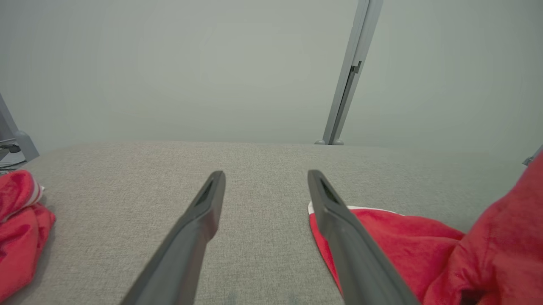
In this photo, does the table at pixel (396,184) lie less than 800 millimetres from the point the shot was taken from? yes
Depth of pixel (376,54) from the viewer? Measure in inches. 24.3
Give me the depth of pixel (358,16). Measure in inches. 21.7
